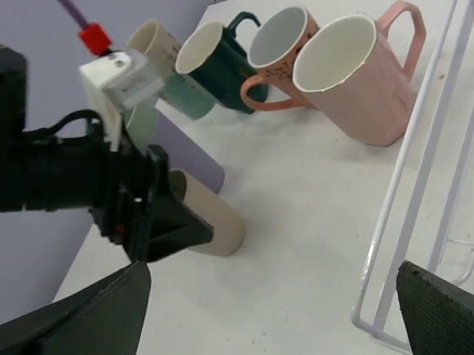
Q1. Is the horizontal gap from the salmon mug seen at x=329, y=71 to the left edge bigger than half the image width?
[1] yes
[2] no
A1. 1

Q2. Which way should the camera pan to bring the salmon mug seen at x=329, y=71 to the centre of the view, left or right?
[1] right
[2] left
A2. 1

